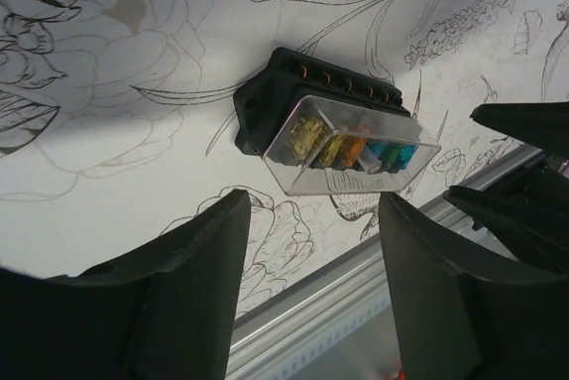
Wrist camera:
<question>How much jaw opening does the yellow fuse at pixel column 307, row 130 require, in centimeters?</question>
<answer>A grasp on the yellow fuse at pixel column 307, row 130 requires a jaw opening of about 1.1 cm.</answer>
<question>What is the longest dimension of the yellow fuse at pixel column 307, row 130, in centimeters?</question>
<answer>The real-world length of the yellow fuse at pixel column 307, row 130 comes to approximately 1.8 cm.</answer>
